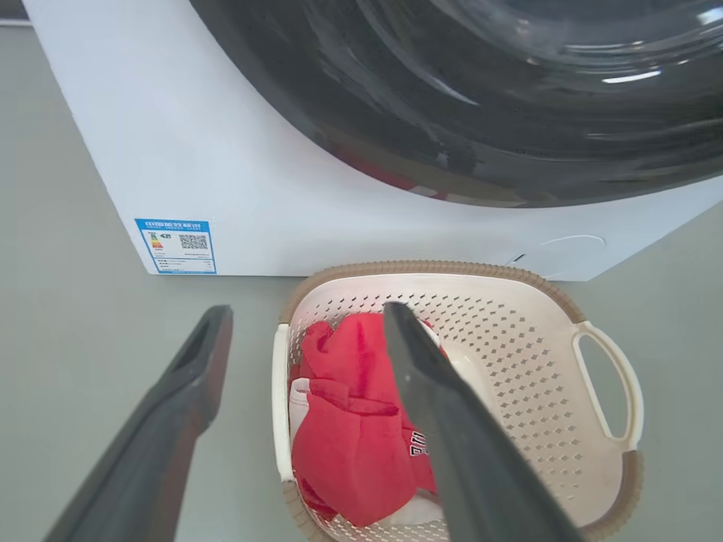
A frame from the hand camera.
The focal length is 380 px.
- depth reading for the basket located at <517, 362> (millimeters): 434
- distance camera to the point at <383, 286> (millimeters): 363
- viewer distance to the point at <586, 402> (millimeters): 370
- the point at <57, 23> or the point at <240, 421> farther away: point at <240, 421>
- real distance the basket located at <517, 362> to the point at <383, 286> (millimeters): 184
